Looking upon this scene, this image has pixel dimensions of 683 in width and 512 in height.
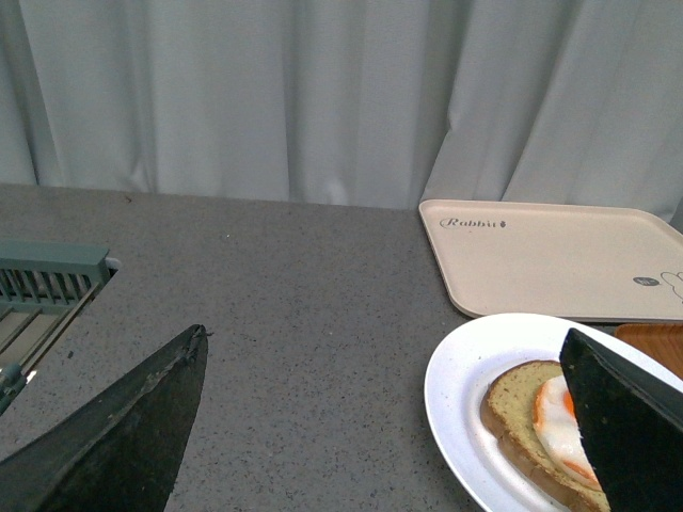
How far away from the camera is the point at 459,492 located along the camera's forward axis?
29.7 centimetres

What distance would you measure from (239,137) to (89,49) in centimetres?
21.8

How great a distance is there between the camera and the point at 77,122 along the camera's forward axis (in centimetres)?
60.9

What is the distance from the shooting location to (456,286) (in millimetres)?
504

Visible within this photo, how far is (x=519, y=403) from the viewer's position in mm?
300

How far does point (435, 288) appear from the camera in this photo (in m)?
0.500

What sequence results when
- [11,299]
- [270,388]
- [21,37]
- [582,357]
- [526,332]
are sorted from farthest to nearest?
[21,37] → [11,299] → [526,332] → [270,388] → [582,357]

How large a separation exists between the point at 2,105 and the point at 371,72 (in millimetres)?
525

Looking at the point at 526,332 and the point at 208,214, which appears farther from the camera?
the point at 208,214

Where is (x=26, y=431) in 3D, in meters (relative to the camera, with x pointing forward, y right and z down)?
(0.323, -0.242, 0.130)

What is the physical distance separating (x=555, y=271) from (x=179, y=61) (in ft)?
1.842

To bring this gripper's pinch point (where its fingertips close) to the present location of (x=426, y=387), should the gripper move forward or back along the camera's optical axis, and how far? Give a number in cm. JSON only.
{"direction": "forward", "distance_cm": 23.0}

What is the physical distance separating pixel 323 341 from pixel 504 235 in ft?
1.116

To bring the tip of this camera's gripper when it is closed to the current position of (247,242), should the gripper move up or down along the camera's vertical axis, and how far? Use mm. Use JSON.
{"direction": "up", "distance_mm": 47}

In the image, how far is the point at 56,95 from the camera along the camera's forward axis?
1.919 feet

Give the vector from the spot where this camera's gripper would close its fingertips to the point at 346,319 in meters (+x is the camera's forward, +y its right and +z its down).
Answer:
(0.344, -0.004, 0.039)

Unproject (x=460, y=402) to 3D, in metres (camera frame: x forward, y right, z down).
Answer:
(0.340, 0.095, 0.113)

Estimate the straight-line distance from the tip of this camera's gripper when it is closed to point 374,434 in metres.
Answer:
0.259

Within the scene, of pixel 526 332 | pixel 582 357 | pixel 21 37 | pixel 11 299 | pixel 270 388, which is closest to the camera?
pixel 582 357

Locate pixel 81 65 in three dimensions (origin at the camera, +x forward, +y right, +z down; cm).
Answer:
(56.5, -34.9, -26.4)

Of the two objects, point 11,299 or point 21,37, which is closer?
point 11,299

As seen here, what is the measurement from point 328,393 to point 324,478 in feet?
0.248

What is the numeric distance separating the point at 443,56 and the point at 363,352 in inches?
15.62

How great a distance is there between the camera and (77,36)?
54.5 cm

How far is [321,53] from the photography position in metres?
0.546

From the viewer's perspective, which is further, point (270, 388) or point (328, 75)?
point (328, 75)

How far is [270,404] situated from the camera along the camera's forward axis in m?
0.351
